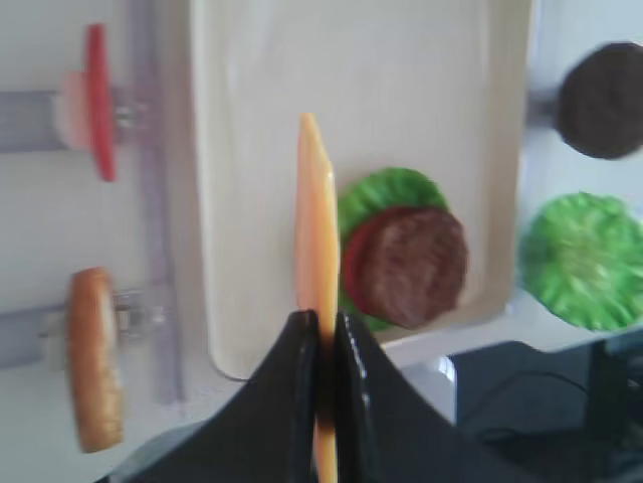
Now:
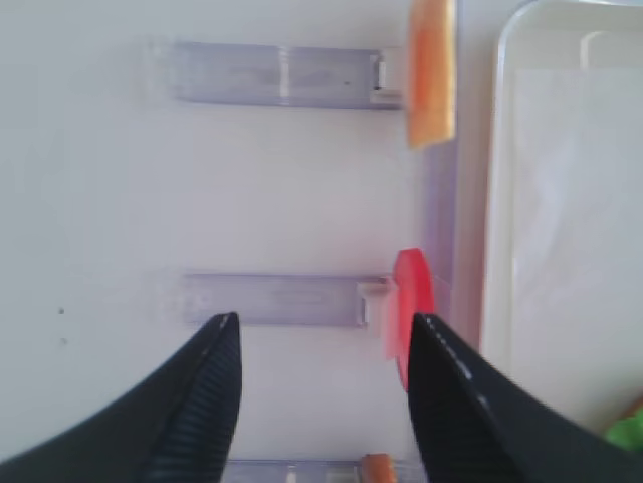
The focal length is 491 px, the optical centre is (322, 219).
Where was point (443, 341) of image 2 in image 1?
on the gripper
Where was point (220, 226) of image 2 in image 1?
out of view
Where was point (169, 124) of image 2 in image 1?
out of view
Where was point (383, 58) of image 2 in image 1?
out of view
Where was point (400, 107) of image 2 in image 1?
out of view
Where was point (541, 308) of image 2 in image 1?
[259, 114]
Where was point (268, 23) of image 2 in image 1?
out of view
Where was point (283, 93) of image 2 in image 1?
out of view
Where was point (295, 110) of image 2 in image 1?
out of view
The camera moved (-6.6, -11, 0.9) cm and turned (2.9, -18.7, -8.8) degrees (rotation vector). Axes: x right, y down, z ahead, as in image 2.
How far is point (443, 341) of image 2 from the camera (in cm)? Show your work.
Match in image 1: it moves with the camera, so can't triangulate
Estimated depth ≈ 9.9 cm
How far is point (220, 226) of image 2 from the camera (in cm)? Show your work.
Match in image 1: out of view, so can't triangulate
Estimated depth ≈ 31.2 cm
